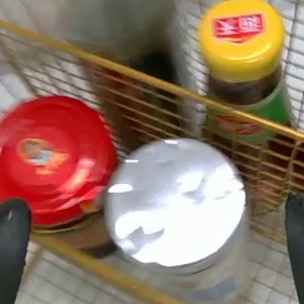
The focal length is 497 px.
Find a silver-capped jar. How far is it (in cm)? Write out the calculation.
Position in the image: (174, 201)
Opposite edges: (105, 220), (248, 220)
Size in pixels = 248 − 105 = 143 px
Physical size ≈ 5.8 cm
Depth = focal length × physical size / size in pixels = 497 × 5.8 / 143 = 20.2 cm
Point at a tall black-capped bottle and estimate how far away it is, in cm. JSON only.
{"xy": [128, 13], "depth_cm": 21.3}
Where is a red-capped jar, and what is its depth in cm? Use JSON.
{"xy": [48, 161], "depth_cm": 23.0}
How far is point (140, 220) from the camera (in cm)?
20.0
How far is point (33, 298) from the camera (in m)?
0.378
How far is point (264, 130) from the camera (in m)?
0.208
